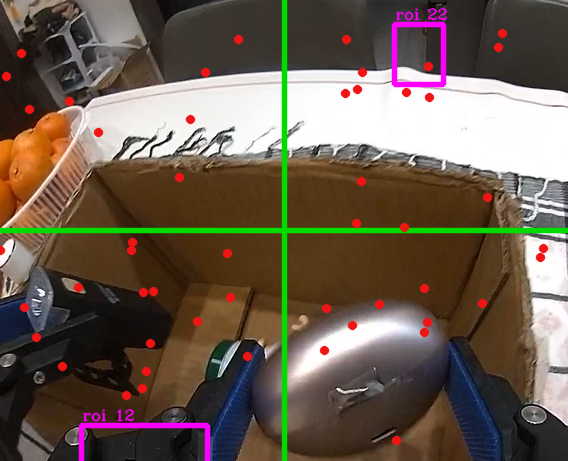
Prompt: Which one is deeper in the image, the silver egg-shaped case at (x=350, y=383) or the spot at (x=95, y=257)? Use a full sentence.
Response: Comparing the spot at (x=95, y=257) with the silver egg-shaped case at (x=350, y=383), the object at greater depth is the spot at (x=95, y=257).

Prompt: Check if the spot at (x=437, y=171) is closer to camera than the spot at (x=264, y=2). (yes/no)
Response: Yes.

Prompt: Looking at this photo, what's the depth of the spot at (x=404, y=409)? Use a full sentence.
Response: Looking through the camera, the spot at (x=404, y=409) is about 9.1cm away.

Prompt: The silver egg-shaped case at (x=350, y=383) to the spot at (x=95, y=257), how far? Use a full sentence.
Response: Measured point to point, the silver egg-shaped case at (x=350, y=383) and the spot at (x=95, y=257) are 18.9cm apart.

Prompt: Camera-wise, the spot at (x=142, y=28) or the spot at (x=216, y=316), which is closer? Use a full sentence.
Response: Between the spot at (x=142, y=28) and the spot at (x=216, y=316), the one closer to the camera is the spot at (x=216, y=316).

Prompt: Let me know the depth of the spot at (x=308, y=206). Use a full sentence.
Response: The spot at (x=308, y=206) has a depth from the camera of 17.2cm.

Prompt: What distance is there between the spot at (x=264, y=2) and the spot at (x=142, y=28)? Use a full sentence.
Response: A string stretched from the spot at (x=264, y=2) to the spot at (x=142, y=28) would measure 129.0cm.

